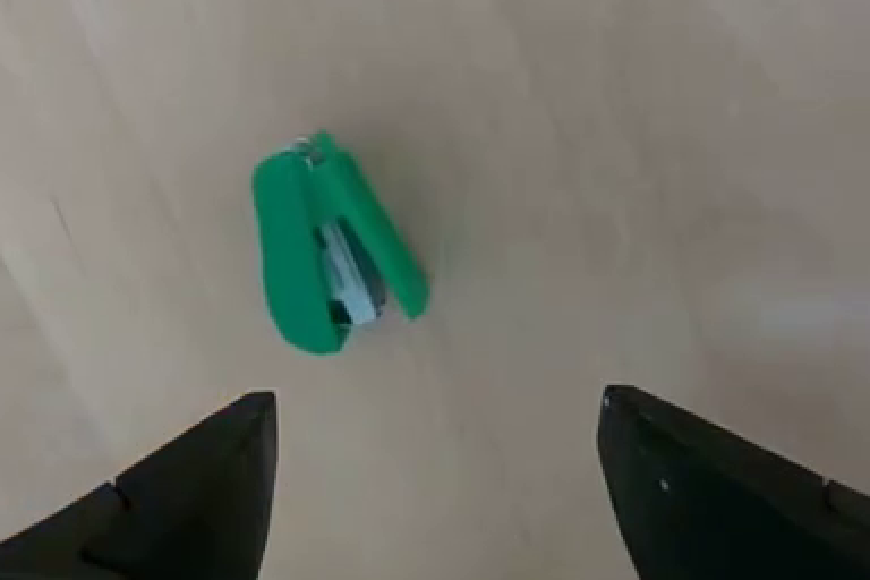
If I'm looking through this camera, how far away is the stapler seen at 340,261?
The depth is 136 millimetres.
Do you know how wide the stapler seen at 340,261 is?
I'd put it at 25 millimetres.
